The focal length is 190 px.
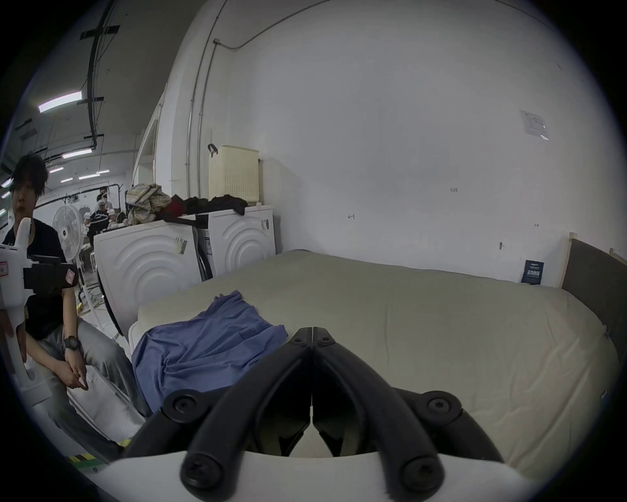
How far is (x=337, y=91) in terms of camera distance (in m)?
0.998

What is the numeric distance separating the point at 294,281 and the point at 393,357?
1.823ft

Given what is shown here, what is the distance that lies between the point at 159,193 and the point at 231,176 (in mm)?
638

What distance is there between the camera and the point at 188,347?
0.388 m

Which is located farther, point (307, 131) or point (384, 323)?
point (307, 131)

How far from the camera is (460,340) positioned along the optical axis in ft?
1.228

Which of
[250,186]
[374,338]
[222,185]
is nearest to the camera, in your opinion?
[374,338]

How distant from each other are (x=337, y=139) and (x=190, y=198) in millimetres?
1111

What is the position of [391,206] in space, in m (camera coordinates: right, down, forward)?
(0.473, -0.271, 1.038)

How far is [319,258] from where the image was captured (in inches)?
45.76

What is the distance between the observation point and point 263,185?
5.122 ft

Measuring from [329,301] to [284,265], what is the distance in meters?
0.475

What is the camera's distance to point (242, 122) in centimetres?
154.3

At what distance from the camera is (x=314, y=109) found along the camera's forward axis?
1.128m

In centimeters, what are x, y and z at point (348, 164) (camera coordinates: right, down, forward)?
(23.2, -57.1, 111.8)

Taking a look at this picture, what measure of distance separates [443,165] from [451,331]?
88.3 cm

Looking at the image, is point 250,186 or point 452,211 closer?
point 452,211

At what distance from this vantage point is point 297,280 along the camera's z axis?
84.7 cm

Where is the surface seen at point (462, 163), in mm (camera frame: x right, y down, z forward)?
(835, -492, 737)

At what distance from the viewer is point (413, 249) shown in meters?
1.018

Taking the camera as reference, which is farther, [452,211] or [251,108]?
[251,108]

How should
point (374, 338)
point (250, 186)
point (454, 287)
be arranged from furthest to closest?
point (250, 186) → point (454, 287) → point (374, 338)

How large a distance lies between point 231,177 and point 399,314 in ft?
4.494
